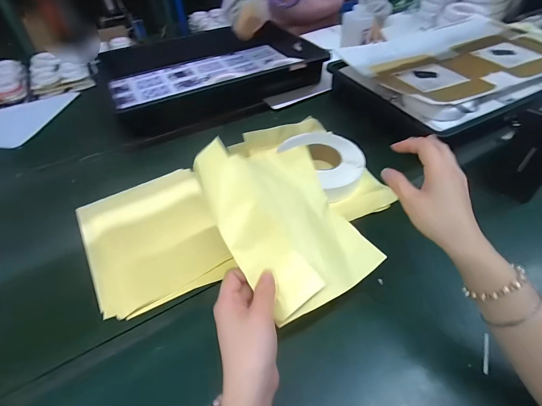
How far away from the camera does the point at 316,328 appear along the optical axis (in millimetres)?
549

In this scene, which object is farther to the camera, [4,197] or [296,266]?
[4,197]

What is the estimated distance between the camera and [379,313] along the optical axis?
51.6 centimetres

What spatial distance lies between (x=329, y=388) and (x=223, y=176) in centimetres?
42.4

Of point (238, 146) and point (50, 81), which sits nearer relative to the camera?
point (238, 146)

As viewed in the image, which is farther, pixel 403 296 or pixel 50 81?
pixel 50 81

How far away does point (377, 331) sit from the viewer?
0.509 meters

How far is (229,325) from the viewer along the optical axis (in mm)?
258

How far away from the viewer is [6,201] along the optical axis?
2.270 ft

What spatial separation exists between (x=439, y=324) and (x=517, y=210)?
48.6 cm

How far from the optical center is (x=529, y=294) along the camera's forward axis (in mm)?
275

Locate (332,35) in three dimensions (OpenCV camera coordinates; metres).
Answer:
(0.215, -0.583, 1.030)

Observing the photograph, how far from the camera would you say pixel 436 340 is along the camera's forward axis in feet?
1.480

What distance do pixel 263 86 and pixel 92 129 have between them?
19.92 inches

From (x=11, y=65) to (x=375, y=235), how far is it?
99.89 inches

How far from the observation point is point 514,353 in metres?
0.288

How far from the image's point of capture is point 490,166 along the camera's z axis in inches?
20.58

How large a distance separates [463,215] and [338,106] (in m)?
0.530

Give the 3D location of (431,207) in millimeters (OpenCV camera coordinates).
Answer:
(167, 4, 306)

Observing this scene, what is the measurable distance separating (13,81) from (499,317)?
2536 mm

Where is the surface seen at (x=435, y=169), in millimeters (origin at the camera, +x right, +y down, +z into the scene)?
(171, -35, 308)

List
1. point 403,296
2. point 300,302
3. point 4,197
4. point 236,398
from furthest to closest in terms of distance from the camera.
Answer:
point 4,197 → point 403,296 → point 300,302 → point 236,398

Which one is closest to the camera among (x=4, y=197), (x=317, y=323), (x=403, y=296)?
(x=403, y=296)
